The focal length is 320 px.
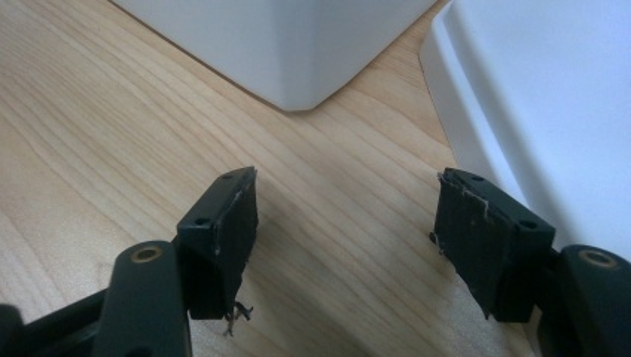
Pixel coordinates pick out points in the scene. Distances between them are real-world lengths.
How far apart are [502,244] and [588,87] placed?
0.07 meters

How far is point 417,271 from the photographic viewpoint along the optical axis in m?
0.10

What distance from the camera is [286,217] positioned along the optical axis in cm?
11.0

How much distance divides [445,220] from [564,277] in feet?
0.10

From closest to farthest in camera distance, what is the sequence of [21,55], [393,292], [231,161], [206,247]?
[206,247] → [393,292] → [231,161] → [21,55]

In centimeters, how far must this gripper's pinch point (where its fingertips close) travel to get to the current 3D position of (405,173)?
2.6

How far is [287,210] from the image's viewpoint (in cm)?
11.1

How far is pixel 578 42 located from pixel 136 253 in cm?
15.0

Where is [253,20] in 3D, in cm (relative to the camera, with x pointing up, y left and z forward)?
(4.8, 1.9, 9.7)

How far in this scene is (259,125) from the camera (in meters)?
0.13

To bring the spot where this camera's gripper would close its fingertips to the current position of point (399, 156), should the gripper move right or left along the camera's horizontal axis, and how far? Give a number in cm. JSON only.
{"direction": "right", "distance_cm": 2.3}

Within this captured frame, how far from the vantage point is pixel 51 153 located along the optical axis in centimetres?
12.2

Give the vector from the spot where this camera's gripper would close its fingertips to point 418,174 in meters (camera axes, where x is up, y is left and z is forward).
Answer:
(0.008, -0.029, 0.006)

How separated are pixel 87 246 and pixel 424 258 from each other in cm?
10.9

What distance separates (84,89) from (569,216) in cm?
18.1

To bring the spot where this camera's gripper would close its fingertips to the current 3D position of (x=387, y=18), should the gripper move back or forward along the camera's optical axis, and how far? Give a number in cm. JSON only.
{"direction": "forward", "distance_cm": 1.8}

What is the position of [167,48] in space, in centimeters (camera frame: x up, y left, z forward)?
(6.1, 7.0, 15.2)

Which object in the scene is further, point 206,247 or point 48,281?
point 48,281

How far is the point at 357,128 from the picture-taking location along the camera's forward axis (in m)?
0.13

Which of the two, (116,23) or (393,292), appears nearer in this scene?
(393,292)

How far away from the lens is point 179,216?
0.11 m

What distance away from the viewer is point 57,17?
0.16 metres

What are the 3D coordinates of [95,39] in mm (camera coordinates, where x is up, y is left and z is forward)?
(67, 106, 155)

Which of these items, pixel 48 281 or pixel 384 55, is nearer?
pixel 48 281

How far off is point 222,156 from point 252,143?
0.01 m

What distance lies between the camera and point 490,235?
71 millimetres

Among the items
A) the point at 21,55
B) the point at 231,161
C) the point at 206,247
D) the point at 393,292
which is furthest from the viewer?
the point at 21,55
